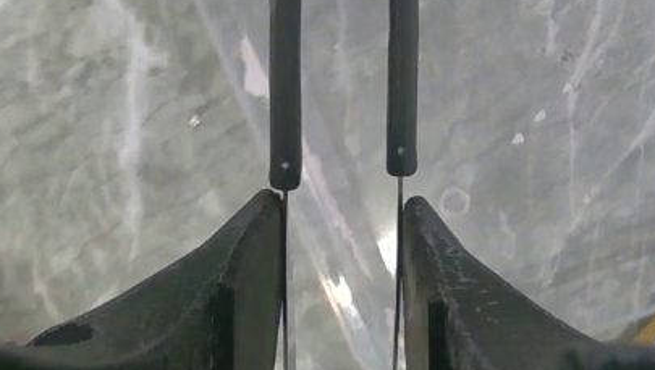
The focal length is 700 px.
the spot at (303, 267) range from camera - 258 millimetres
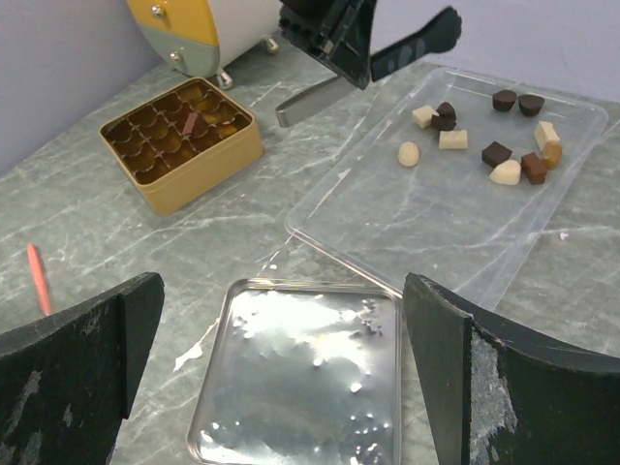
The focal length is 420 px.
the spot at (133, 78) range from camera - 805 millimetres
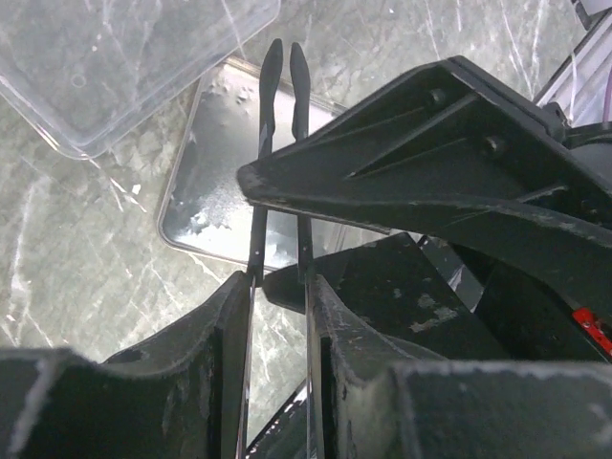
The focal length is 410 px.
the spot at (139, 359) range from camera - 72 millimetres
